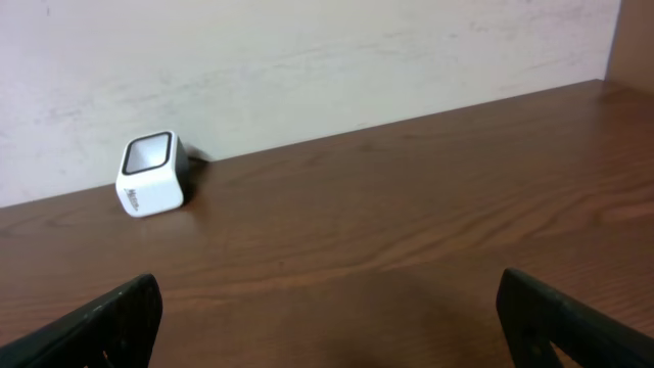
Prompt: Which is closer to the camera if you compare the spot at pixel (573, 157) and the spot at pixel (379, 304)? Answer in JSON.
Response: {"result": "spot at pixel (379, 304)"}

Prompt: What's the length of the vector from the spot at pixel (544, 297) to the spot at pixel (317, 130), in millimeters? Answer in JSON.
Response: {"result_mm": 543}

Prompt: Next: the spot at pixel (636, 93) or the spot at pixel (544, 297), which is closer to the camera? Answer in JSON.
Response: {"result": "spot at pixel (544, 297)"}

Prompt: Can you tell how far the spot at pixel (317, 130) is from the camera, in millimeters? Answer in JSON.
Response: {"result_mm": 602}

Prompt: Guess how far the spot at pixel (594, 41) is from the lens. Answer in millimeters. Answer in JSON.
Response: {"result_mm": 559}

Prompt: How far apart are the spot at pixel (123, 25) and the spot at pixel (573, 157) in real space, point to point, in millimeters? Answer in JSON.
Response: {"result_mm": 647}

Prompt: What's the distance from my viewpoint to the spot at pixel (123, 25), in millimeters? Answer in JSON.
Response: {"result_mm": 493}

